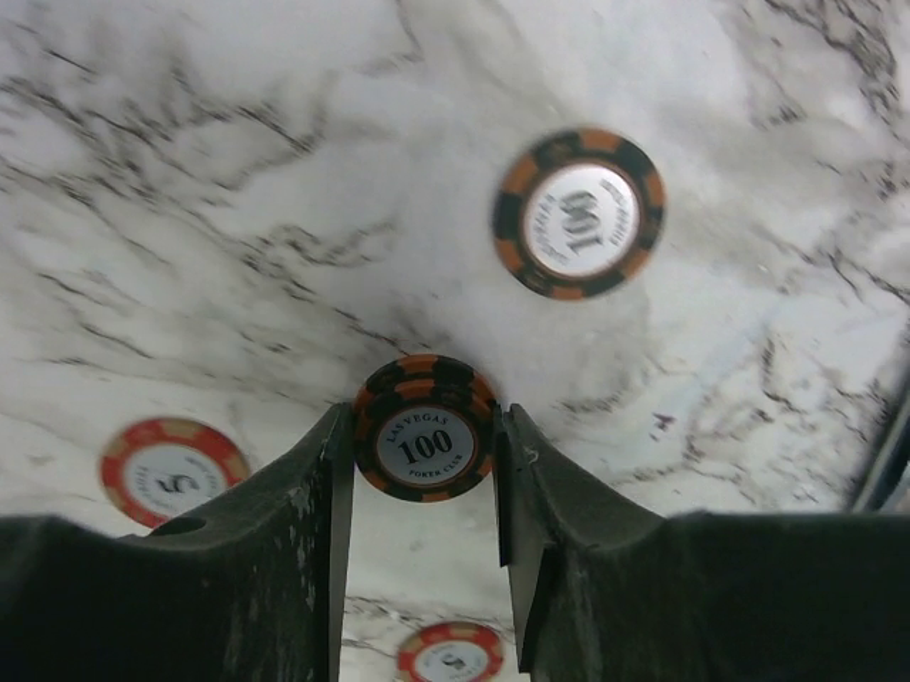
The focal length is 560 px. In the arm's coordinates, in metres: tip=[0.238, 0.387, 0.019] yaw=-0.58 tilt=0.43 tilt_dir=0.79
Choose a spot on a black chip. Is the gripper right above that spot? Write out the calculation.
Black chip: at (424, 448)
Going straight down, the gripper lands at: (437, 417)
Offset right in the picture: about -0.004 m
Offset up in the picture: about -0.005 m
Picture right, in the arm's axes = (cos(yaw), sin(yaw)) = (cos(-0.58), sin(-0.58)) = (0.836, -0.548)
Picture up, in the arm's axes = (-sin(yaw), cos(yaw)) = (0.548, 0.836)
Move = offset right * picture right + offset up * picture up = -0.004 * (0.836, -0.548) + (-0.005) * (0.548, 0.836) = (-0.006, -0.002) m
Target = tip + move = (0.238, 0.387) + (-0.006, -0.002) = (0.232, 0.385) m
Distance to move = sqrt((-0.006)^2 + (-0.002)^2) = 0.006 m
Lined up (within 0.02 m)? 0.006 < 0.02, so yes
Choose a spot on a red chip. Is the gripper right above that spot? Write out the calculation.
Red chip: at (172, 471)
Going straight down, the gripper lands at: (437, 417)
Offset right in the picture: about -0.074 m
Offset up in the picture: about -0.015 m
Picture right, in the arm's axes = (cos(yaw), sin(yaw)) = (cos(-0.58), sin(-0.58)) = (0.836, -0.548)
Picture up, in the arm's axes = (-sin(yaw), cos(yaw)) = (0.548, 0.836)
Move = offset right * picture right + offset up * picture up = -0.074 * (0.836, -0.548) + (-0.015) * (0.548, 0.836) = (-0.070, 0.028) m
Target = tip + move = (0.238, 0.387) + (-0.070, 0.028) = (0.168, 0.415) m
Distance to move = sqrt((-0.070)^2 + 0.028^2) = 0.075 m
Lined up (within 0.02 m)? 0.075 >= 0.02, so no
